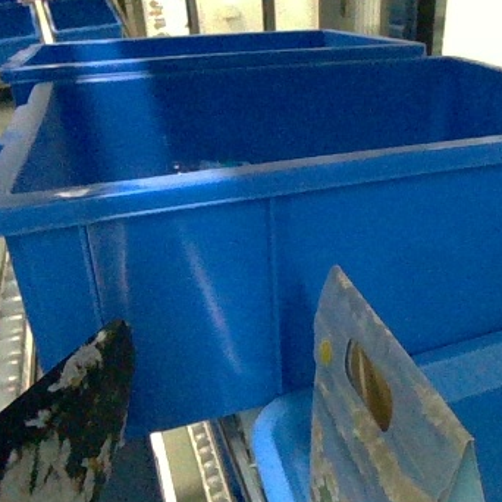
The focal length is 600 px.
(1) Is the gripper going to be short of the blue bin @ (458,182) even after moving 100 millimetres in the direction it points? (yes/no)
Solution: yes
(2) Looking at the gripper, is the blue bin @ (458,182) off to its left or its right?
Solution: Easy: right.
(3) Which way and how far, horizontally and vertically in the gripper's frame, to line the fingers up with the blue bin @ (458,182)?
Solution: Move the gripper 72 millimetres to the right and 109 millimetres down.
